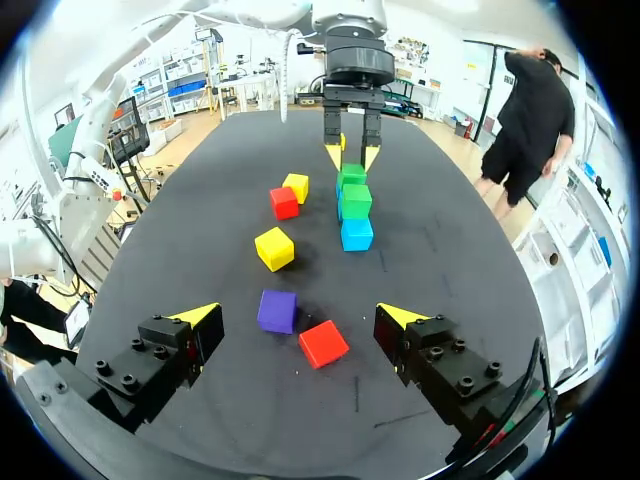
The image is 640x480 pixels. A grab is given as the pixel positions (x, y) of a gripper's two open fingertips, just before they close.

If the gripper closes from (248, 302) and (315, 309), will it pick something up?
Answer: Yes

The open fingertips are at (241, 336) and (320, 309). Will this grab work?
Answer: Yes

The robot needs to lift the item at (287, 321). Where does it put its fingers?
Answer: [[252, 313], [307, 319]]

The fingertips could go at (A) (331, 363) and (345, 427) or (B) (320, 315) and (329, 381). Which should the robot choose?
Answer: B

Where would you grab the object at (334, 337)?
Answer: [[295, 361], [347, 335]]

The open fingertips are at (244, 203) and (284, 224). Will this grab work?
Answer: No

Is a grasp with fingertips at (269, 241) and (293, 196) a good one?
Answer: No

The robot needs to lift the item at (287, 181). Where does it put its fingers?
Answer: [[265, 196], [314, 206]]

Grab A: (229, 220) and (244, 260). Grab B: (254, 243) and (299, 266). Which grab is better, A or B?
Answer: B

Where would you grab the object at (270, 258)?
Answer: [[255, 266], [294, 243]]

